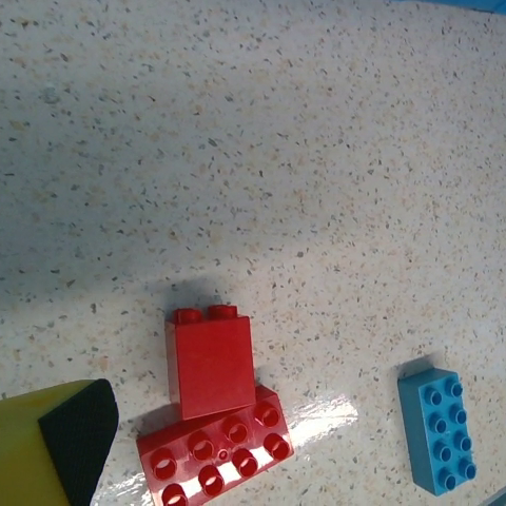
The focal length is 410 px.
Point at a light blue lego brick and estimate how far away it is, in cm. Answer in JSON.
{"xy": [431, 403], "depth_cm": 22.8}
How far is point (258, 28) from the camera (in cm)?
22.6
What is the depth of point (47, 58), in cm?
17.9
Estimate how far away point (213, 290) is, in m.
0.203
